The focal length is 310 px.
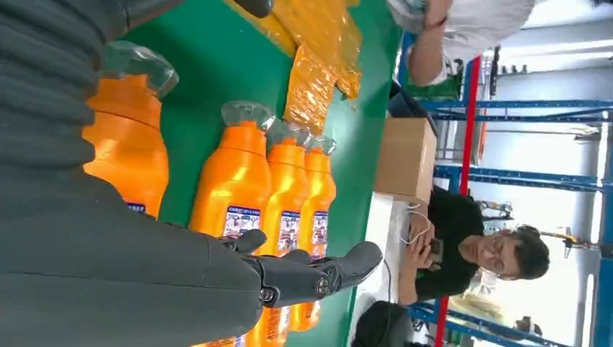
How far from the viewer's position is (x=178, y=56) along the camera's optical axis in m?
0.319

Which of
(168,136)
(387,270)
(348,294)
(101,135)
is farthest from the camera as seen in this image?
(387,270)

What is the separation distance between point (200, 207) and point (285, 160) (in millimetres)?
133

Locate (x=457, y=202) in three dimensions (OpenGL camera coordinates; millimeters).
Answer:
(740, -134, -1534)

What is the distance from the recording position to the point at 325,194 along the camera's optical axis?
493mm

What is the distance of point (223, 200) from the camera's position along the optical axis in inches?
12.96

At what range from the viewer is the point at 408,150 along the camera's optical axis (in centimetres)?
87.2

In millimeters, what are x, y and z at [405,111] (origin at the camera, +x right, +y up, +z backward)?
(302, 197, -962)

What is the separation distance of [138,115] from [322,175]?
30.1 centimetres

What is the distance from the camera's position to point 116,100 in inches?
8.98

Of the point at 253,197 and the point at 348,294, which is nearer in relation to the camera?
the point at 253,197

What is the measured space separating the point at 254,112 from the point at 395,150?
614 mm

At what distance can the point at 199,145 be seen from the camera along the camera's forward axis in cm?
35.1

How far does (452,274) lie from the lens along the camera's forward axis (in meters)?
1.443

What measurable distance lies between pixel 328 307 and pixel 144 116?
2.007ft

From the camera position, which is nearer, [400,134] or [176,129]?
[176,129]

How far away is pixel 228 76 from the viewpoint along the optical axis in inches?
15.03

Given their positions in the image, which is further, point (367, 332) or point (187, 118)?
point (367, 332)

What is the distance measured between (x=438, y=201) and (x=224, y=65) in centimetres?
142.9

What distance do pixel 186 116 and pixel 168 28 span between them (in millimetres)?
86

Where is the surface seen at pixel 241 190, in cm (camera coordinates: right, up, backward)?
(-7.1, -1.6, -33.6)

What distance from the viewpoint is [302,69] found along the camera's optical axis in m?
0.506

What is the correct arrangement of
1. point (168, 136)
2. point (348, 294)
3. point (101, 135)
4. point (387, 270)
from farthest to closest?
point (387, 270) → point (348, 294) → point (168, 136) → point (101, 135)
